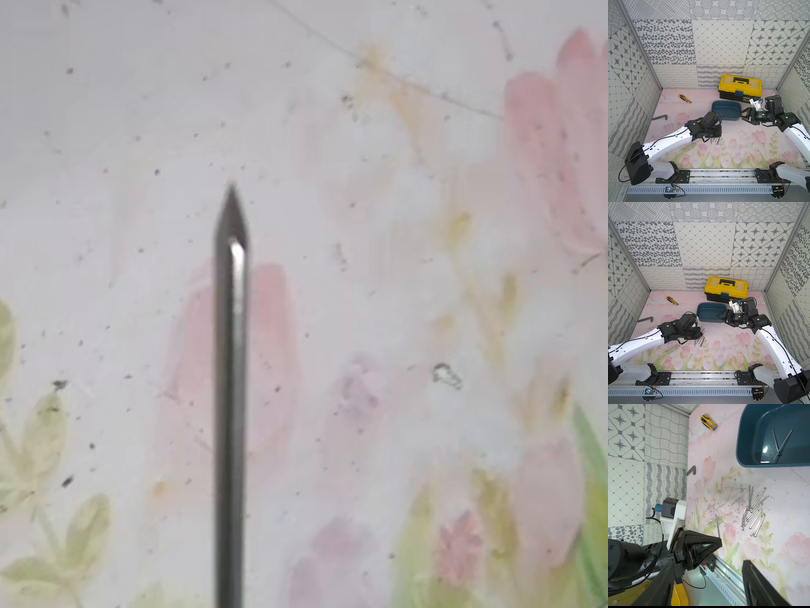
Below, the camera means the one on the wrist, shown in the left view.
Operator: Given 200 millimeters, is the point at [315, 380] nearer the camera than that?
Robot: no
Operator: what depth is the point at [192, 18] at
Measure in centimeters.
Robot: 25.8 centimeters
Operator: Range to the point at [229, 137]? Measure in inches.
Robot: 10.6 inches
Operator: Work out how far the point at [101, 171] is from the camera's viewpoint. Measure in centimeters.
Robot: 24.3 centimeters
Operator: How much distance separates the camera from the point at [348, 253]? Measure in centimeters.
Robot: 30.5 centimeters
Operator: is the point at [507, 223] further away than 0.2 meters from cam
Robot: yes
